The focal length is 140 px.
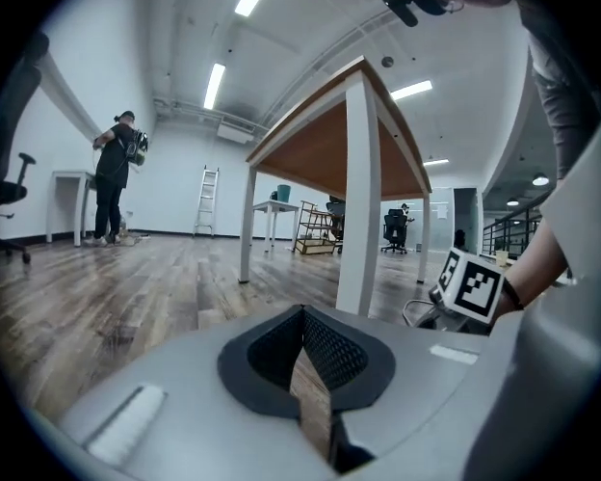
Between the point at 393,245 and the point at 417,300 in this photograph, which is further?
the point at 393,245

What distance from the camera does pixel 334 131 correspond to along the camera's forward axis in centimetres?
46.4

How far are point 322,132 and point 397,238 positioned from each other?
340.4 centimetres

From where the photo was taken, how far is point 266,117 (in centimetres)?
305.3

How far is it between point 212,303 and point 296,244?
6.105ft

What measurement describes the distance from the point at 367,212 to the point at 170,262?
1357 mm

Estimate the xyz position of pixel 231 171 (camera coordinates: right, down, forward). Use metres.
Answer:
(-1.958, -1.963, 3.650)

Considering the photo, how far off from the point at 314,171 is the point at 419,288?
1072 millimetres

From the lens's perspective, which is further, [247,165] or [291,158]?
[247,165]

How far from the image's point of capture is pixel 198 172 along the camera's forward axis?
3157 mm

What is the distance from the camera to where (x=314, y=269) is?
1288mm

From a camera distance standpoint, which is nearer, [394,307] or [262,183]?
[394,307]

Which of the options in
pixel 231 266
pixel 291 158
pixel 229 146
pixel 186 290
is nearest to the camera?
pixel 186 290

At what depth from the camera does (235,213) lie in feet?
12.667

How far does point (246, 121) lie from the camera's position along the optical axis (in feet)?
9.278

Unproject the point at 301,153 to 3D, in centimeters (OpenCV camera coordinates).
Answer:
(0.8, -44.3, 67.2)

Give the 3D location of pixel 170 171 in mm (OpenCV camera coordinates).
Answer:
(-3304, -1741, 2732)

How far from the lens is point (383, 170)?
706 millimetres

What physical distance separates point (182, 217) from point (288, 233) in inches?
126.00

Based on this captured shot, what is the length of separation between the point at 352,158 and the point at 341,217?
2.228 meters

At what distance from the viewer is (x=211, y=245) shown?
2082 millimetres

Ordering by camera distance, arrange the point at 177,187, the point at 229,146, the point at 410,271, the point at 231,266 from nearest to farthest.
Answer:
the point at 231,266, the point at 410,271, the point at 177,187, the point at 229,146

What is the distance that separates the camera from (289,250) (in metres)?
2.471
